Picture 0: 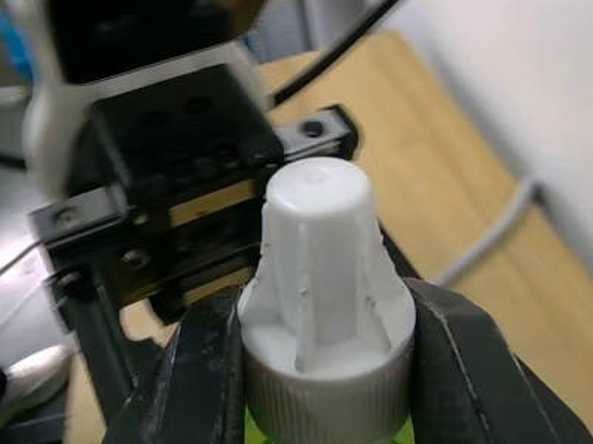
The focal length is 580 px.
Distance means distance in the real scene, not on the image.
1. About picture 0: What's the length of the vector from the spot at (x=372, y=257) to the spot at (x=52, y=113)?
approximately 3 inches
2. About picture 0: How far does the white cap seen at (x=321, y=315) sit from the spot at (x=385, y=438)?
approximately 1 inch
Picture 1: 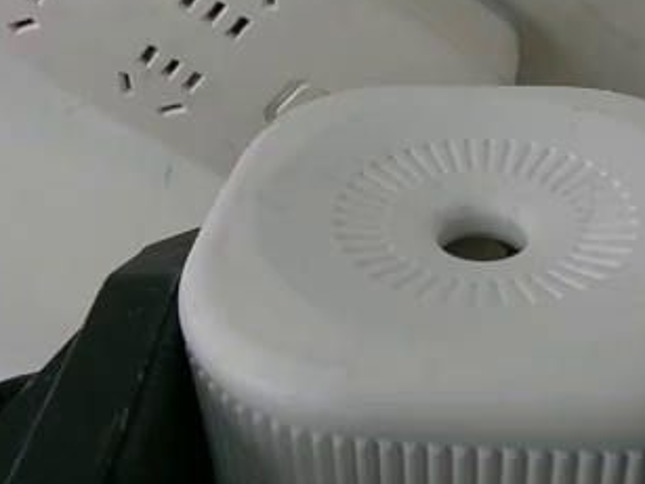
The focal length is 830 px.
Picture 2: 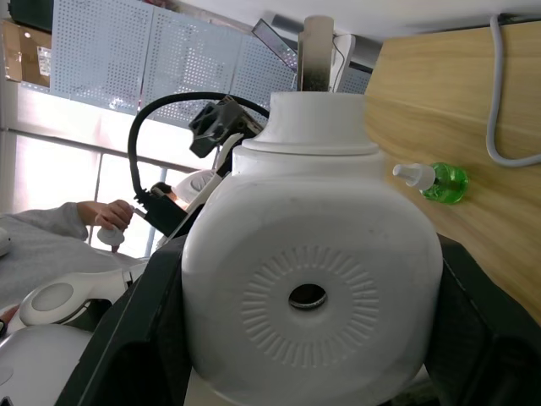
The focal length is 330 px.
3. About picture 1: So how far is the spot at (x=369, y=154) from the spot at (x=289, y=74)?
approximately 4 inches
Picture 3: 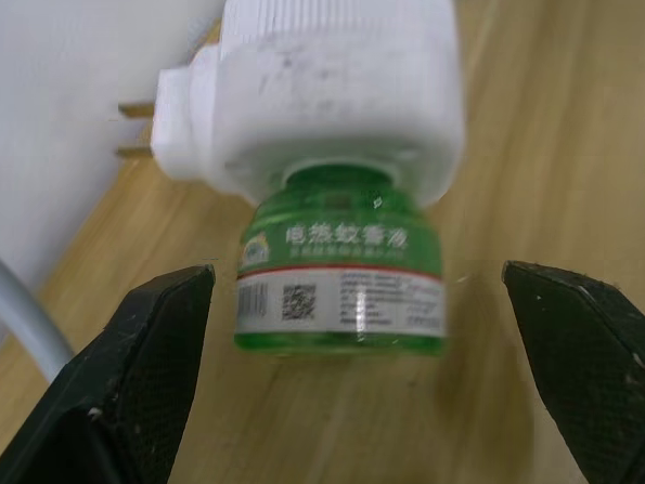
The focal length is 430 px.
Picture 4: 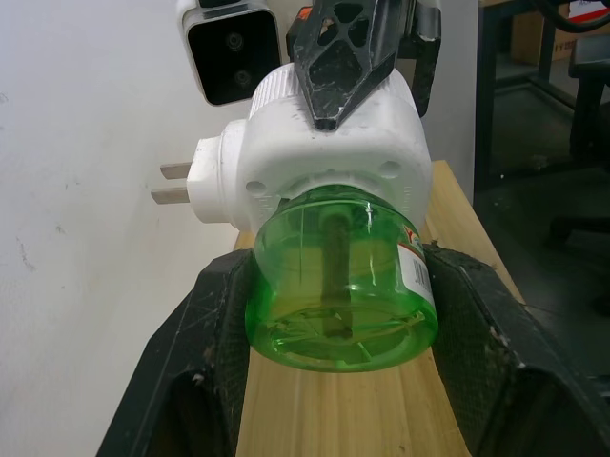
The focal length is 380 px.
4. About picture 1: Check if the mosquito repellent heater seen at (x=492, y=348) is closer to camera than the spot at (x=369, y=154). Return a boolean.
true
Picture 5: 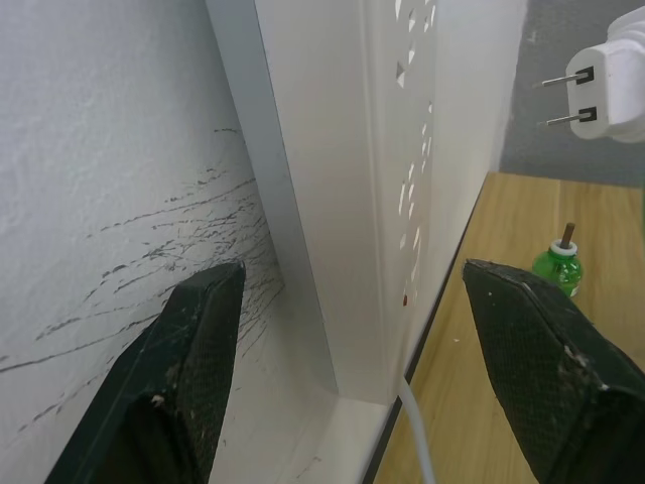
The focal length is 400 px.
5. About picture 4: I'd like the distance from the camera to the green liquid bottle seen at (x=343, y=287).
approximately 3 inches
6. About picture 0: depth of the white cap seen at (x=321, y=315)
approximately 3 inches
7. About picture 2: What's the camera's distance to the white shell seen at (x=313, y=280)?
approximately 3 inches
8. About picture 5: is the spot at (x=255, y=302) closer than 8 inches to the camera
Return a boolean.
true
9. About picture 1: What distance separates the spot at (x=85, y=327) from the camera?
approximately 3 inches
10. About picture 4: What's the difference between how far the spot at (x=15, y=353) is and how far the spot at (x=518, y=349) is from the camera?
approximately 6 inches
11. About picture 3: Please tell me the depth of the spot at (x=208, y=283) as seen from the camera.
approximately 4 inches
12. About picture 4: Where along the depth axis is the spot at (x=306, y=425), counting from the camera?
approximately 11 inches
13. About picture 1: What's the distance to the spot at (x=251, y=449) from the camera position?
approximately 3 inches
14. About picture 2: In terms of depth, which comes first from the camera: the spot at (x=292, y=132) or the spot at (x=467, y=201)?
the spot at (x=292, y=132)
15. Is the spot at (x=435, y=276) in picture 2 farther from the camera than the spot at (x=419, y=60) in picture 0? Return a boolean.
false
